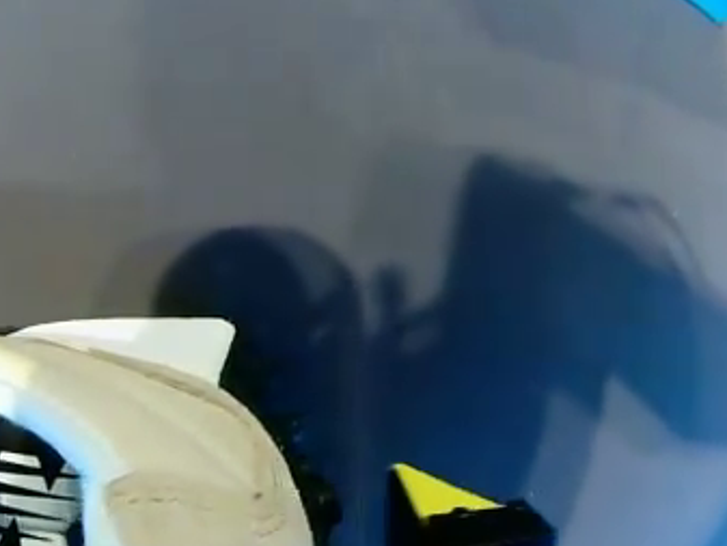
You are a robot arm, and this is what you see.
Please report the distance between the lens and point (67, 160). Reply in plain English.
Answer: 5 inches from the camera.
I'd like the distance from the camera to point (344, 24). Reply in plain English.
Answer: About 7 inches.
Does point (376, 301) fall at a range of less than 10 inches from the camera? Return a boolean.
Answer: true
Kindly provide the distance between point (311, 80) and point (389, 5). Reply in plain English.
Answer: About 2 inches.
Which one is closer to the lens, point (311, 80) or point (592, 542), in this image? Reply in plain English.
Answer: Point (311, 80) is nearer the lens.
Estimate the distance between the camera and point (389, 5). Reply in plain English.
Answer: Roughly 7 inches.
Estimate how far from the lens point (434, 190) is. Reply in plain English.
Answer: That's 7 inches.
